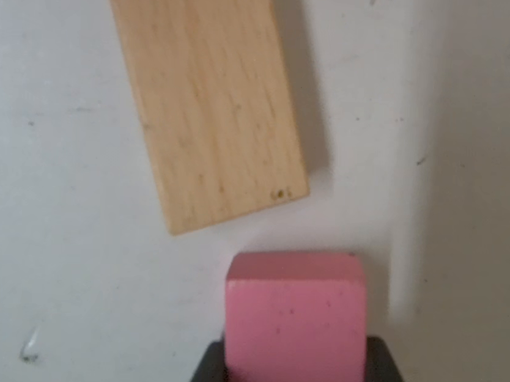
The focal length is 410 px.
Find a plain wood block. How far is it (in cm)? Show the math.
Position in the image: (197, 54)
Opposite edges: (125, 66), (278, 31)
Size in the image = √((278 − 125)² + (66 − 31)²) = 157 px
Real size ≈ 3.0 cm
Distance from the camera = focal length × real size / size in the image = 410 × 3.0 / 157 = 7.8 cm
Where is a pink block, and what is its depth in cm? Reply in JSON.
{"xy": [294, 315], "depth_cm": 8.3}
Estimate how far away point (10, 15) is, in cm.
8.2
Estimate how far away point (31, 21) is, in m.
0.083
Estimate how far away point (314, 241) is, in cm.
10.4
